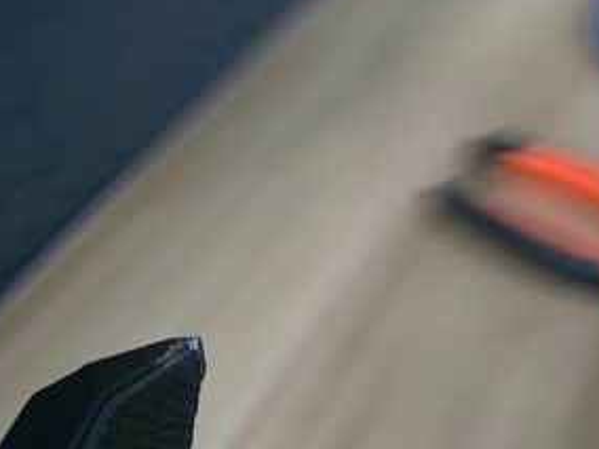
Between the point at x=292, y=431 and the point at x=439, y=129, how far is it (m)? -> 0.154
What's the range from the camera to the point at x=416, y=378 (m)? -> 0.267
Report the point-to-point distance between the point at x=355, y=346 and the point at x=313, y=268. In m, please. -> 0.038
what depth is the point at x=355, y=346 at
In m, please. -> 0.278
